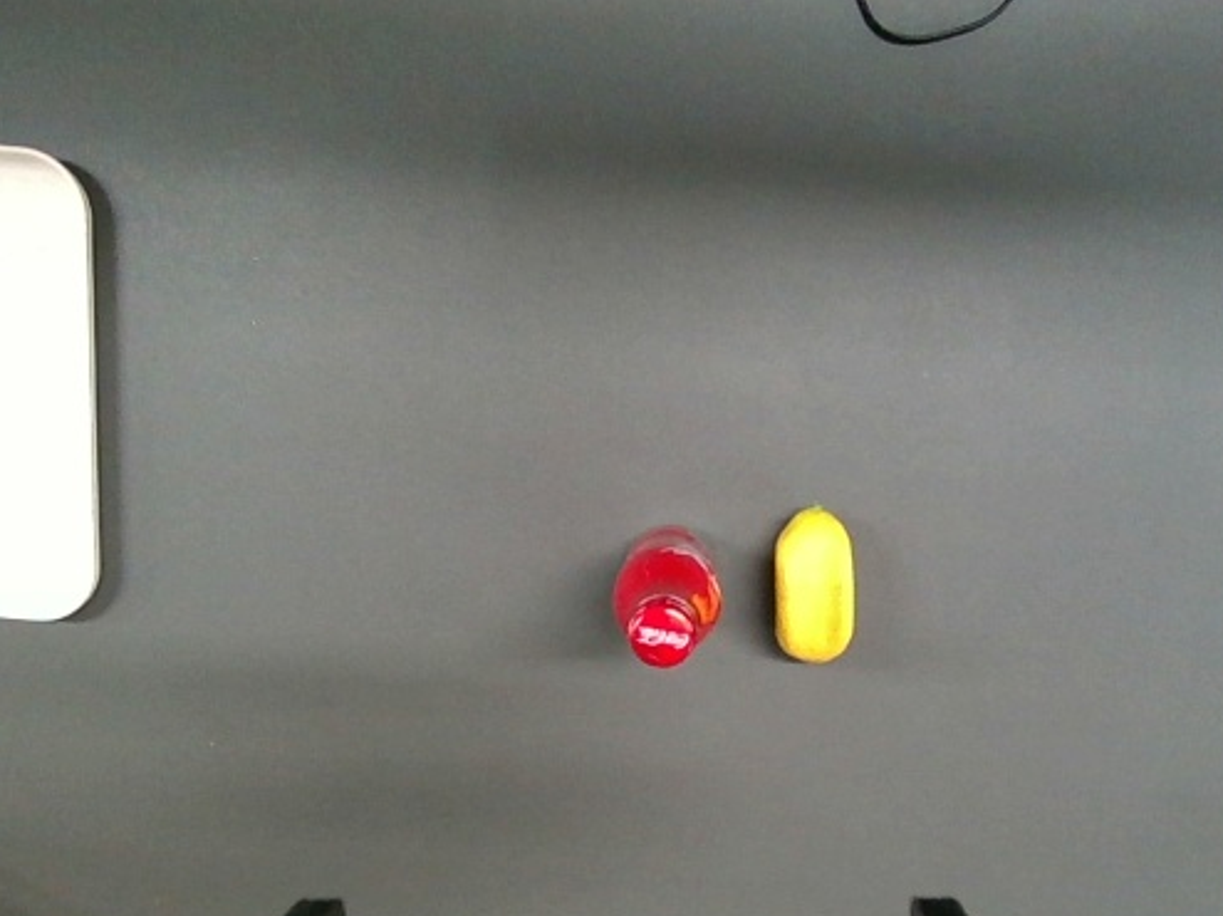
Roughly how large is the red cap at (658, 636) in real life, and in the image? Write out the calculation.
Real size ≈ 2.7 cm
Endpoints: (638, 657), (685, 610)
Size in the image = √((685 − 638)² + (657 − 610)²) = 66 px
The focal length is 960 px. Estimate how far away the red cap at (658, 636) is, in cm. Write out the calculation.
Distance from the camera = focal length × real size / size in the image = 960 × 2.7 / 66 = 39.3 cm
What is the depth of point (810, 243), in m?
0.533
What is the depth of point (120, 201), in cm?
53.2
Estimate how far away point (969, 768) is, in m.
0.584
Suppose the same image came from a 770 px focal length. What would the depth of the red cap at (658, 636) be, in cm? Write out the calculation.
Distance from the camera = focal length × real size / size in the image = 770 × 2.7 / 66 = 31.5 cm
